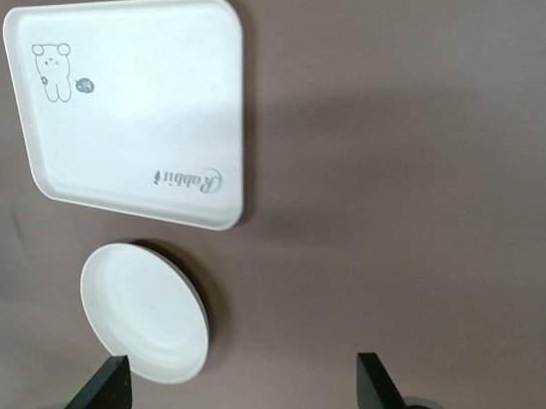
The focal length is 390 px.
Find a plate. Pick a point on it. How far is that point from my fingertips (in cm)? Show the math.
Where the fingertips would meet: at (244, 360), depth ≈ 16.4 cm
Plate: at (144, 311), depth ≈ 51.2 cm
Forward = object depth - fingertip depth = 51.2 - 16.4 = 34.8 cm
Right of the fingertips ≈ -15.6 cm
Down from the fingertips ≈ 6.1 cm
Straight-line distance = sqrt(forward^2 + right^2 + down^2) = sqrt(34.8^2 + (-15.6)^2 + 6.1^2) = 38.6 cm
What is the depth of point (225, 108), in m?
0.372
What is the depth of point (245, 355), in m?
0.466
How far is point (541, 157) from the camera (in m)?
0.284
